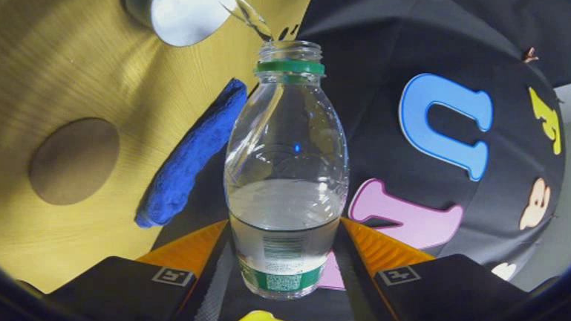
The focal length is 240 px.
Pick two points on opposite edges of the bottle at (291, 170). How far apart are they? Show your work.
Physical size ≈ 5.9 cm
Edges: (224, 170), (347, 170)
Size in pixels = 347 - 224 = 123 px
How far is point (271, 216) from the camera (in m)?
0.102
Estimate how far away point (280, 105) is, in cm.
10.1
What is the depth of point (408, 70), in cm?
44.7
